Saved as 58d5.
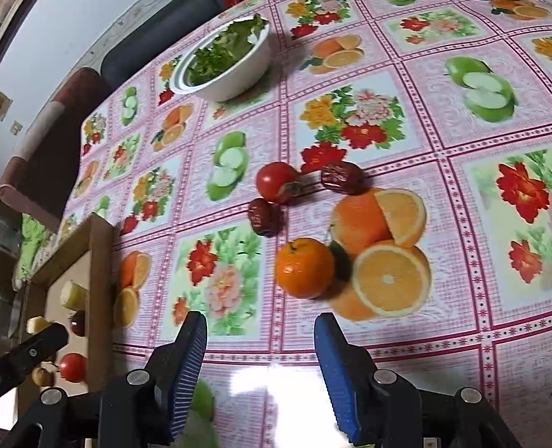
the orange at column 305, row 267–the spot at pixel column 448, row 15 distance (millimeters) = 335
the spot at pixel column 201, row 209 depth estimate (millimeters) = 284
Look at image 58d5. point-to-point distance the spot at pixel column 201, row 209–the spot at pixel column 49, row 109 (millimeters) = 1616
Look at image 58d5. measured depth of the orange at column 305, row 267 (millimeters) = 166
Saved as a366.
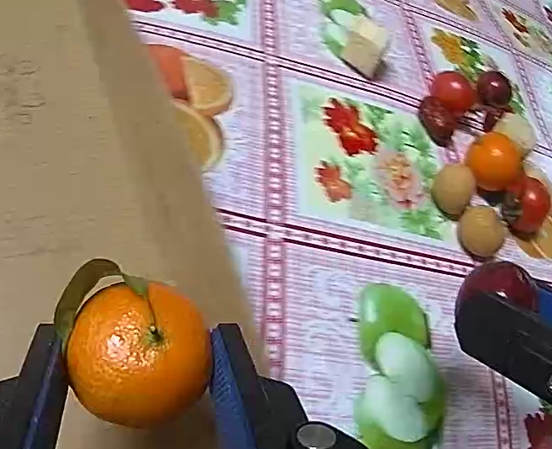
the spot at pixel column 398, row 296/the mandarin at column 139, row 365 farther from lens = spot at pixel column 398, row 296
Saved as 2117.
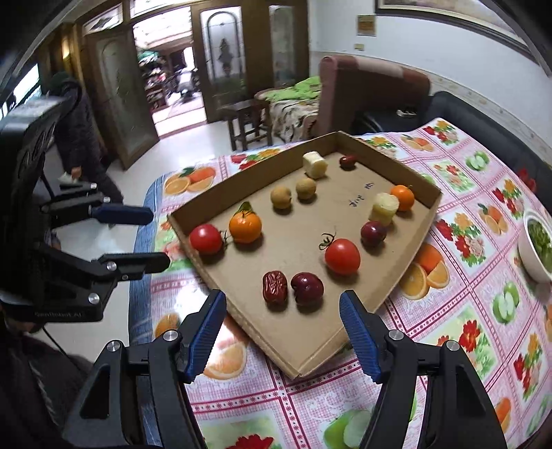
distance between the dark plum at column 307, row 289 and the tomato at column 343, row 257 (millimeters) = 43
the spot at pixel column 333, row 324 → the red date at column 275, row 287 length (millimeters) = 62
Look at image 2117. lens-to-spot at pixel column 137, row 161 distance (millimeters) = 2093
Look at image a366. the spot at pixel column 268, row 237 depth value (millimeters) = 231
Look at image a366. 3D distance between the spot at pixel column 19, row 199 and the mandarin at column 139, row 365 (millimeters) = 121
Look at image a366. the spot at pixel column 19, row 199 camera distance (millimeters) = 187
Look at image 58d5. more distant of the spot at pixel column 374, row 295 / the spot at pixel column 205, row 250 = spot at pixel column 205, row 250
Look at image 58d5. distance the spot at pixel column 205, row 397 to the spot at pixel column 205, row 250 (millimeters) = 122
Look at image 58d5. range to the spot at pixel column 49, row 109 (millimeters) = 1230
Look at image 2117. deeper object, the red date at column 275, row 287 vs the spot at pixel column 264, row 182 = spot at pixel column 264, row 182
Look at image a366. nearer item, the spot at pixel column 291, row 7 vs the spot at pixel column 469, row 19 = spot at pixel column 291, row 7
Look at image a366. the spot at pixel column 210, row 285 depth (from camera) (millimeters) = 178
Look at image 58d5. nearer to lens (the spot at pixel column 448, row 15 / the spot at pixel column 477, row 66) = spot at pixel column 477, row 66
